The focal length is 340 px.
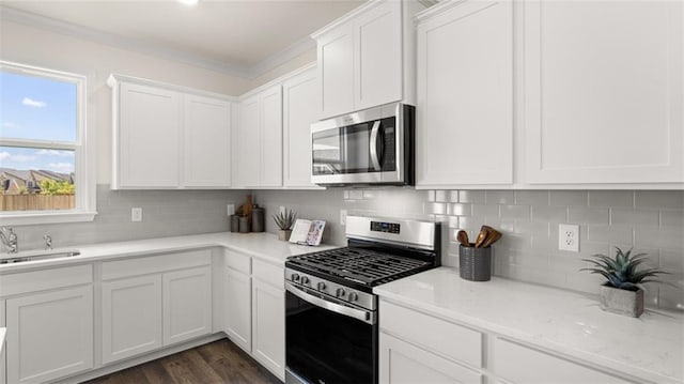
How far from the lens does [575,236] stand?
158cm

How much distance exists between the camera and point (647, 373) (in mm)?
928

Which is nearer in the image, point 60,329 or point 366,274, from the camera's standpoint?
point 366,274

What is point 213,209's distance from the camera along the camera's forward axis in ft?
12.1

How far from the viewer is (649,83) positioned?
3.77 feet

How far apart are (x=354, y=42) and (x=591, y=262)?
1699 millimetres

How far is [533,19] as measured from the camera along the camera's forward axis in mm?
1419

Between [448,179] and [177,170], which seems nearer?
[448,179]

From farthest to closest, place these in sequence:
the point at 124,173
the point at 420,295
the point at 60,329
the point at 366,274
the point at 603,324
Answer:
the point at 124,173 → the point at 60,329 → the point at 366,274 → the point at 420,295 → the point at 603,324

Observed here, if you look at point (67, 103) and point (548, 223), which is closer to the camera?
point (548, 223)

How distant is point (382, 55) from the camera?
1939 mm

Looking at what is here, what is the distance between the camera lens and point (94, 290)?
2.44 meters

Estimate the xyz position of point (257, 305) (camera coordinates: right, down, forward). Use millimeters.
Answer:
(-634, 846, 2568)

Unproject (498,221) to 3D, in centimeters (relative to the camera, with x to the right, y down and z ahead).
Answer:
(84, 16, 184)

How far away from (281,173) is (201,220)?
1237 millimetres

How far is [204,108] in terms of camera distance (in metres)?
3.29

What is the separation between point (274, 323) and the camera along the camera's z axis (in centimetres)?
238

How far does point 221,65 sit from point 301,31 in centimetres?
119

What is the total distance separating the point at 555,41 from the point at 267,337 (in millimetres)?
2392

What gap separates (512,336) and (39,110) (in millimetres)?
3641

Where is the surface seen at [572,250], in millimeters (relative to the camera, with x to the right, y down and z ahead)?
(1062, 271, 1587)

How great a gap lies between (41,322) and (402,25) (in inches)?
114

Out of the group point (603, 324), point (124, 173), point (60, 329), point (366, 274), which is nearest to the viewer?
point (603, 324)
